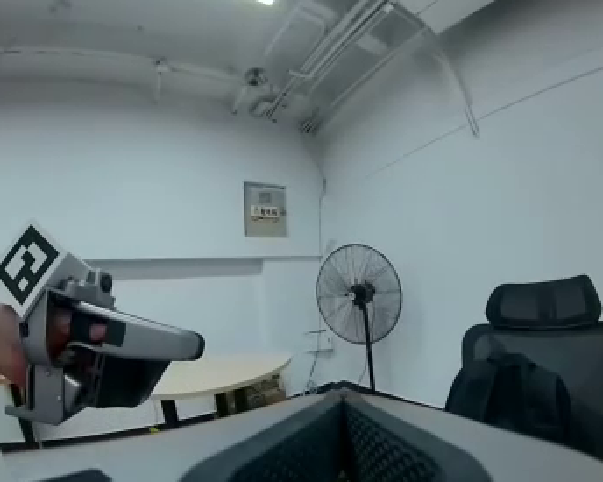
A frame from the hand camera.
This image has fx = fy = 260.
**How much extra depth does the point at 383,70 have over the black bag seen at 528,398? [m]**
Looks like 1.96 m.

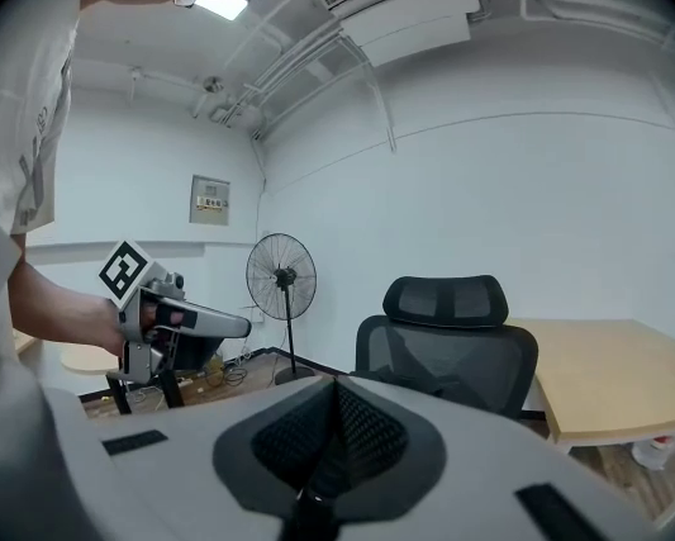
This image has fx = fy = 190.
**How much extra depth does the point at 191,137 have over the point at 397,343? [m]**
Looks like 1.12 m.

